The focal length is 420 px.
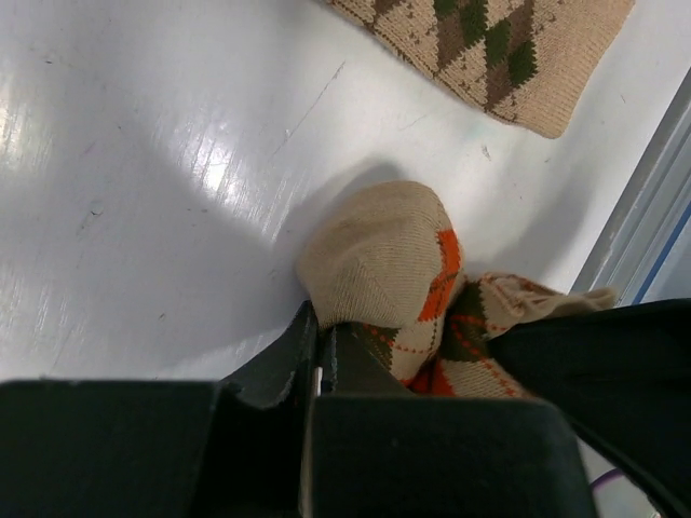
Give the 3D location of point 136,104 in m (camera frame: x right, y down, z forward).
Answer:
(-0.050, -0.038, 0.101)

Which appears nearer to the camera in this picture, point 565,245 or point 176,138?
point 176,138

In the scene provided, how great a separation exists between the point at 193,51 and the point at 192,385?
95 millimetres

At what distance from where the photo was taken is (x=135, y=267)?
115 millimetres

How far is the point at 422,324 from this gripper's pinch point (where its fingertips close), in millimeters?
35

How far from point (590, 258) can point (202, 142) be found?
0.222m

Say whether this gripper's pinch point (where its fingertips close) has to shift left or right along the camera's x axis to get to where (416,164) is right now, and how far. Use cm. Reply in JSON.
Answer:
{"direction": "right", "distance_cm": 3.2}

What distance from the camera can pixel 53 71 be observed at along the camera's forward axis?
0.091m

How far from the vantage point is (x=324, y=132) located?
128 millimetres

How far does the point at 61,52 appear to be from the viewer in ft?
0.295

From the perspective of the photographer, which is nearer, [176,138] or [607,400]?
[176,138]

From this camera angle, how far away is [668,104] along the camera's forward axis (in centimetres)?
21.9

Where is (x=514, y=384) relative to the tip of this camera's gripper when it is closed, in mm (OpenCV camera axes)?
(73, 30, 15)

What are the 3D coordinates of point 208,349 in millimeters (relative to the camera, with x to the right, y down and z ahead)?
(-44, 28, 137)

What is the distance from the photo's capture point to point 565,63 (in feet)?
0.488

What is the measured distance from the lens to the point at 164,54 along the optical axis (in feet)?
0.327

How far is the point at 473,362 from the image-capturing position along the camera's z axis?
0.170 m

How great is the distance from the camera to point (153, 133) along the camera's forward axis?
105mm

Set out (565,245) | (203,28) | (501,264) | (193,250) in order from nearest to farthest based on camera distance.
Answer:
(203,28) → (193,250) → (501,264) → (565,245)

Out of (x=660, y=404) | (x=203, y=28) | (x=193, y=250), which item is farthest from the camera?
(x=660, y=404)

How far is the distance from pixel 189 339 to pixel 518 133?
0.484 ft

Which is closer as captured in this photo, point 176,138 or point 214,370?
point 176,138

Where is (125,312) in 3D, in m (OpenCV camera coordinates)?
(-0.062, 0.014, 0.119)

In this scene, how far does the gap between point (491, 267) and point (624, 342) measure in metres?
0.061

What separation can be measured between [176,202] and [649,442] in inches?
6.65

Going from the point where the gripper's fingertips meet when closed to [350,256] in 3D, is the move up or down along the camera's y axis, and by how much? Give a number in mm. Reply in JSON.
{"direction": "up", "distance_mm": 19}

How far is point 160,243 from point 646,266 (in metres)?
0.296
